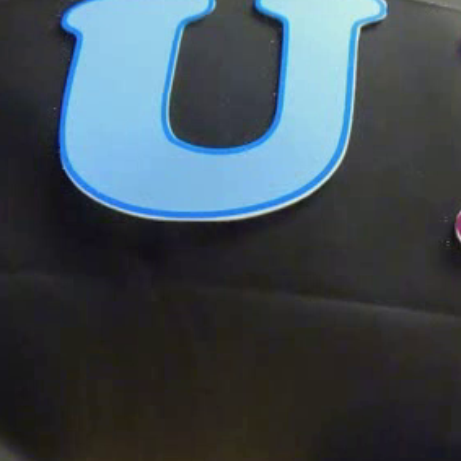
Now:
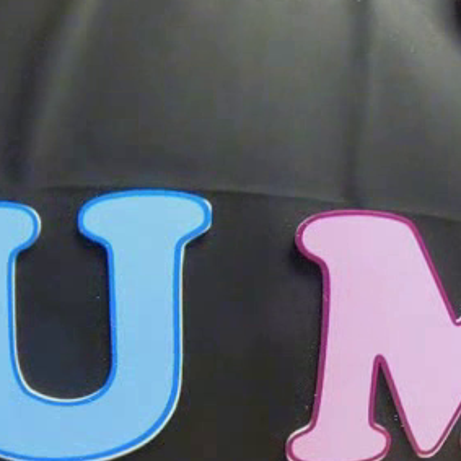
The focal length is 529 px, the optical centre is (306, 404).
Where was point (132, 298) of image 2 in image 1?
[305, 62]
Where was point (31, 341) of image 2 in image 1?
[187, 97]
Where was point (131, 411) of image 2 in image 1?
[289, 163]
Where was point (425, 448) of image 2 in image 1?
out of view
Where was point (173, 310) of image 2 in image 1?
[347, 79]
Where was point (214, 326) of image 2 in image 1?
[387, 102]
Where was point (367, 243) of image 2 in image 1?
out of view
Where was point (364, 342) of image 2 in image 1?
out of view
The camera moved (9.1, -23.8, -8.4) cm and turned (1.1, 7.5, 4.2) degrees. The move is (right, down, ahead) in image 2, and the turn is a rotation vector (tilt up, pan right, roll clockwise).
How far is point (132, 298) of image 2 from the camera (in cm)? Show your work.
Match in image 1: (305, 62)
Lens distortion: too large to triangulate
Estimated depth ≈ 49.2 cm
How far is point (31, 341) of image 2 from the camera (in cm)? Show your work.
Match in image 1: (187, 97)
Lens distortion: too large to triangulate
Estimated depth ≈ 48.8 cm
